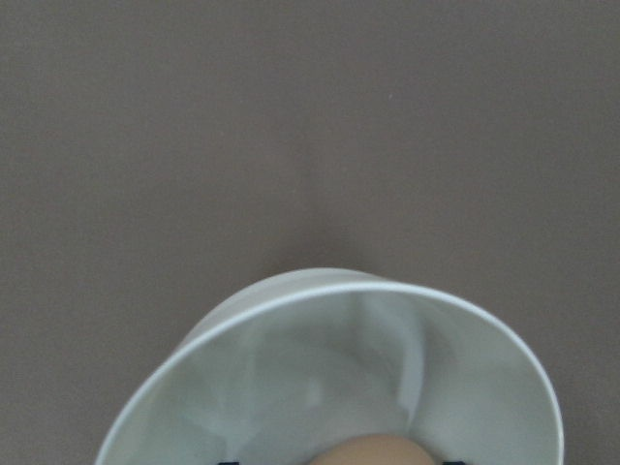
[INFO] depth reading for the surface at x=372, y=48: 6.4 inches.
[INFO] estimated depth of the surface at x=473, y=281: 6.6 inches.
[INFO] the surface at x=318, y=446 depth: 6.4 inches.
[INFO] the surface at x=473, y=281 → the surface at x=318, y=446 length: 3.2 inches.
[INFO] distance camera to the surface at x=342, y=172: 6.4 inches.
[INFO] the surface at x=584, y=68 observed depth: 6.5 inches.
